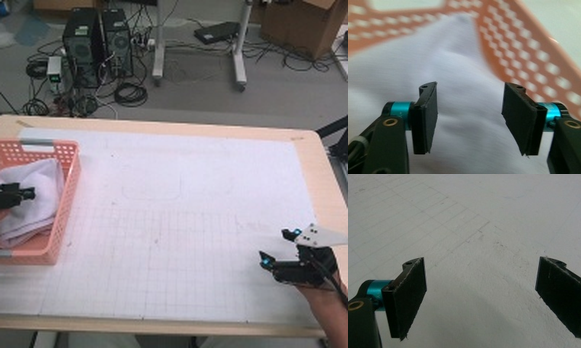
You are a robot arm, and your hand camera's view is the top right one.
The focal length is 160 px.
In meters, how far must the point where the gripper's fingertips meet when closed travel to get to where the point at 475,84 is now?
0.081

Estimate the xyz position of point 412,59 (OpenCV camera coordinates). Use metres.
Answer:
(-0.064, -0.034, 0.191)

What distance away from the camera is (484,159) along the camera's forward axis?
161mm

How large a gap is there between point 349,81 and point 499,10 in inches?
7.67

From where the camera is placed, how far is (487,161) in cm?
16.0

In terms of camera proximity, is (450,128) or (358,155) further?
(450,128)

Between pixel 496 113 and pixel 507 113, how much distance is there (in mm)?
77

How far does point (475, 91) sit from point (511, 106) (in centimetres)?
9.4

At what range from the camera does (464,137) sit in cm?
16.6

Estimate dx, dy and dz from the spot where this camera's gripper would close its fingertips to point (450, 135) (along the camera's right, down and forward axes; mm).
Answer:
(-18, 43, 50)

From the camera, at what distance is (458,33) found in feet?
0.702

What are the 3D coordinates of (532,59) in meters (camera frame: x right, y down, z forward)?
(0.078, -0.032, 0.189)

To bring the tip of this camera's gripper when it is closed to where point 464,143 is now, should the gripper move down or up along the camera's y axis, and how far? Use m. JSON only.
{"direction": "down", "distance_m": 0.051}

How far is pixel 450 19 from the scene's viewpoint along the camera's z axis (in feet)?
0.693

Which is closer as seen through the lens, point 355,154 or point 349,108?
point 355,154

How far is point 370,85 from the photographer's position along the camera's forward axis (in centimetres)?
16.8

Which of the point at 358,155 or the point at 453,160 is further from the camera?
the point at 453,160

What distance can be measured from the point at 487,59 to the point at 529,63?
5.7 cm

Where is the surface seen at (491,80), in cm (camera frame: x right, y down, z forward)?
(3.3, -0.8, 20.2)

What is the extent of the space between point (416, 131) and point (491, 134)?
115 millimetres

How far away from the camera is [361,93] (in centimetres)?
16.2

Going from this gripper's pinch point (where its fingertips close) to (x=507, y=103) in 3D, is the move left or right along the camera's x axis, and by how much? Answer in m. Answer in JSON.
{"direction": "right", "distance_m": 0.026}

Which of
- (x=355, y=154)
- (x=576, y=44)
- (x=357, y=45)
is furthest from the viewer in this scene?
(x=576, y=44)

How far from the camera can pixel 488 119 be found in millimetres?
179

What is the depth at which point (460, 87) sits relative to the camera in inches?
7.42

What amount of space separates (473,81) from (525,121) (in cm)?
11.7

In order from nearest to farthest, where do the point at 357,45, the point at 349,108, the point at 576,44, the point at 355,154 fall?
the point at 355,154
the point at 349,108
the point at 357,45
the point at 576,44
